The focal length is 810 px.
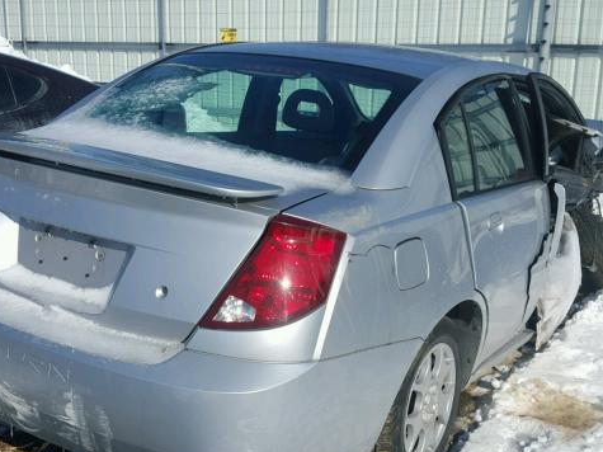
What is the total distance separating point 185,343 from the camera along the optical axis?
2265mm

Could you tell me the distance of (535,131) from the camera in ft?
12.7

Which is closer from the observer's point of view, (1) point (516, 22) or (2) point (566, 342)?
(2) point (566, 342)

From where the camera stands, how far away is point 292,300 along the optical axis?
7.42 ft

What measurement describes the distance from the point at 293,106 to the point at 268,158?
1.81 ft

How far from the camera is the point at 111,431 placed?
232 cm

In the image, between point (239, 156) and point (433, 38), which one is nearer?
point (239, 156)

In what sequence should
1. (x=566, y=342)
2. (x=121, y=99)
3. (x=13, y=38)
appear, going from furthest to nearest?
1. (x=13, y=38)
2. (x=566, y=342)
3. (x=121, y=99)

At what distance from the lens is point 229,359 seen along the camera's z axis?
2.22m

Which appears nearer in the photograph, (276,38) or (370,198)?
(370,198)

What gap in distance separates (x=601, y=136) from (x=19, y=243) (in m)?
3.64

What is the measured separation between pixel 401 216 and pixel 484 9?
917cm

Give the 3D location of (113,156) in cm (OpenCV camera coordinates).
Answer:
(-59, -22, 256)

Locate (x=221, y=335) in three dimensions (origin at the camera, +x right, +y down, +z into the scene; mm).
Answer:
(-221, 304, 2239)

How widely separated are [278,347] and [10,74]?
3.75 meters

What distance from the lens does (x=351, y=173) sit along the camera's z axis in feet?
8.80

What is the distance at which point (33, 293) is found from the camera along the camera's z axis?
2568 mm

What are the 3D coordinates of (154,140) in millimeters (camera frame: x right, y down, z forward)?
(-539, -314, 2971)

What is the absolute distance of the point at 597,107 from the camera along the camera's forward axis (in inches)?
423

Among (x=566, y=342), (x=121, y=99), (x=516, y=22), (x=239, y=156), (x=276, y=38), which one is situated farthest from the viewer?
(x=276, y=38)

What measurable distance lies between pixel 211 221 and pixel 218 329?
31 centimetres

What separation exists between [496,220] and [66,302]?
1688 mm

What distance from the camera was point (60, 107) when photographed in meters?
5.41
